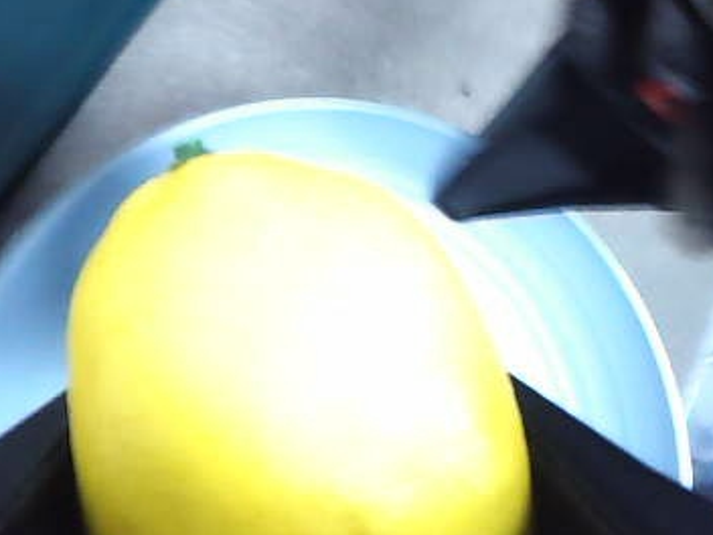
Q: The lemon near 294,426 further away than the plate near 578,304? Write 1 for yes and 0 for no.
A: 0
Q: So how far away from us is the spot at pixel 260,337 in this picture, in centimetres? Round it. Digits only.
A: 9
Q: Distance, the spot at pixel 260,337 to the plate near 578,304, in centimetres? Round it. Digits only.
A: 26
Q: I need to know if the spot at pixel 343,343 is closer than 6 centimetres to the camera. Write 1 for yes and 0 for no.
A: 0
